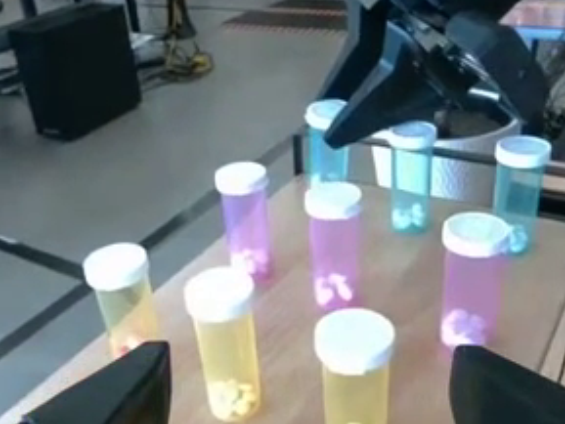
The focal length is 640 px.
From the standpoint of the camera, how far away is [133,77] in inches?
142.68

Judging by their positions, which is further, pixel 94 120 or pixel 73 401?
pixel 94 120

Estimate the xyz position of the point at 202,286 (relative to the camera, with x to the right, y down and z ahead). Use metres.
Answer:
(-0.031, 0.029, 0.243)

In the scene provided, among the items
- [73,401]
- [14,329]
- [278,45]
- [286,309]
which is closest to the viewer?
[73,401]

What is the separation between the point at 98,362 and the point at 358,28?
24.2 centimetres

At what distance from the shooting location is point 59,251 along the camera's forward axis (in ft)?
7.74

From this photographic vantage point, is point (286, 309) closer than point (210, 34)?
Yes

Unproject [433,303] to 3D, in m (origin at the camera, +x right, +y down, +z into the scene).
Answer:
(0.076, 0.047, 0.322)

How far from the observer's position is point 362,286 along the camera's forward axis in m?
0.34

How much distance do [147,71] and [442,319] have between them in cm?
412.3

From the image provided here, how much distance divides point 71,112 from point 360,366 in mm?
3350

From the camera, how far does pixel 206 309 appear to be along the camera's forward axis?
236 mm

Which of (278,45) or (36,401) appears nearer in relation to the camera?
(36,401)

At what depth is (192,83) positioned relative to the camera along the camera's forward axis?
13.129ft

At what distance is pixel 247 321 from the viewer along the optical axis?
9.54 inches

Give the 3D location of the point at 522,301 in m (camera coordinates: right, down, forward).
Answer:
(0.120, 0.045, 0.317)

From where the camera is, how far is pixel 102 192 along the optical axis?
278.3 cm

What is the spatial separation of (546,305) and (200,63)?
4.03 metres

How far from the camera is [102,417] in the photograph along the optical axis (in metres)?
0.07

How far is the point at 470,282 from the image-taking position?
270 millimetres

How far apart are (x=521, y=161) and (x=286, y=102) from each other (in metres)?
3.30

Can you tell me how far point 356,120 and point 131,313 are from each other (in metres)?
0.18

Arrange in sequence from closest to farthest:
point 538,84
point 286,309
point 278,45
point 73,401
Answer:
point 73,401, point 286,309, point 538,84, point 278,45
